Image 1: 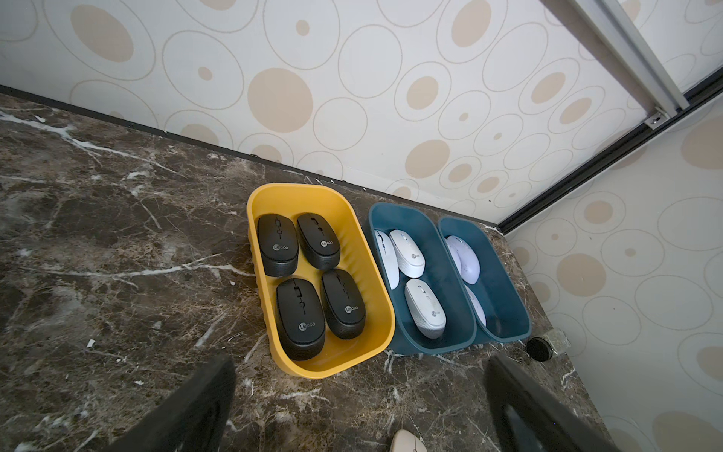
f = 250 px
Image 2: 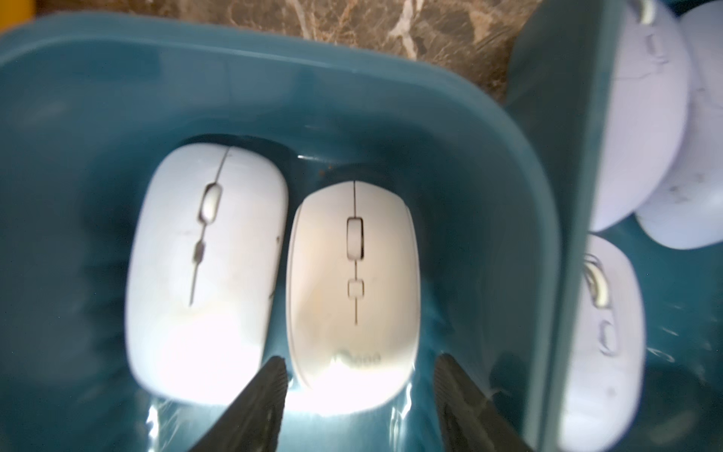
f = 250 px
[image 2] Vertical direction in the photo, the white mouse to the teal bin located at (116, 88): up.
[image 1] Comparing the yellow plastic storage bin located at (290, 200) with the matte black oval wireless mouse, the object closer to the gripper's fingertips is the matte black oval wireless mouse.
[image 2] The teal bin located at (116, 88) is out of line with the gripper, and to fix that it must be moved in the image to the right.
